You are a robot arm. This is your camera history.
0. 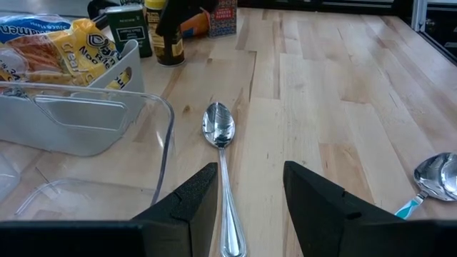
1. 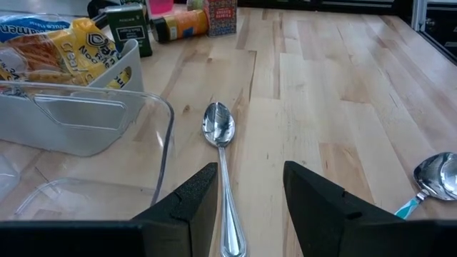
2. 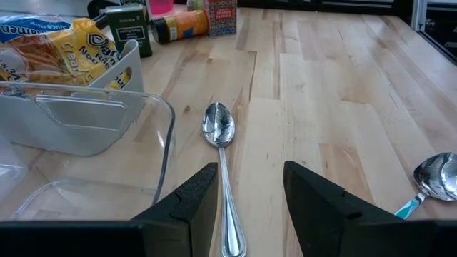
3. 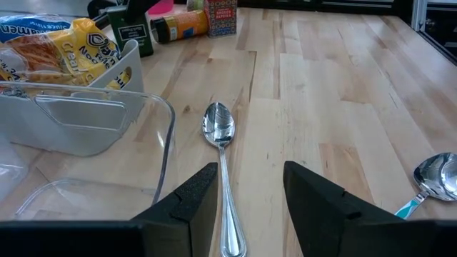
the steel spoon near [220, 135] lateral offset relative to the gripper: 0.9 inches left
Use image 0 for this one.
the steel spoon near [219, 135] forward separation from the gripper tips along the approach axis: 5.9 inches
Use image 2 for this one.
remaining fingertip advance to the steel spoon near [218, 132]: 6.0 inches
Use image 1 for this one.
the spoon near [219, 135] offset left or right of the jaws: 0.9 inches left
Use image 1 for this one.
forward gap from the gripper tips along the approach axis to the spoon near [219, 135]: 5.9 inches
